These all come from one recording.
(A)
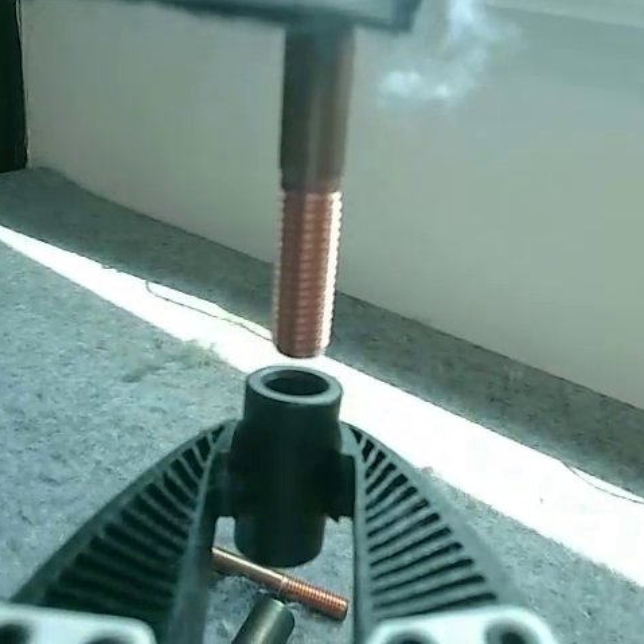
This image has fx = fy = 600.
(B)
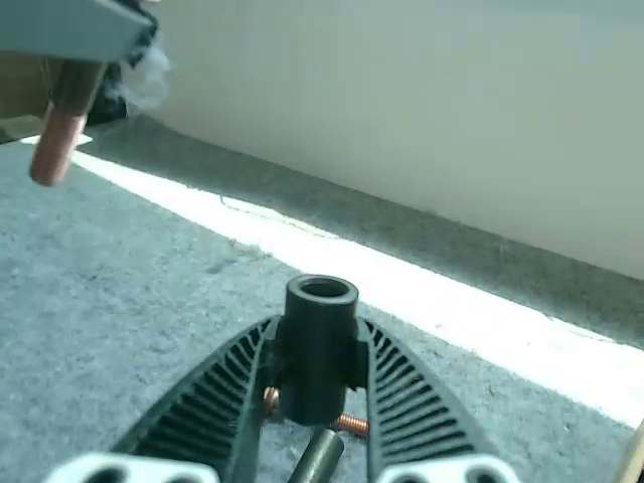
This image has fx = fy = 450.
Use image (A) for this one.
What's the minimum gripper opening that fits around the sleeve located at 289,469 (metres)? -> 0.022
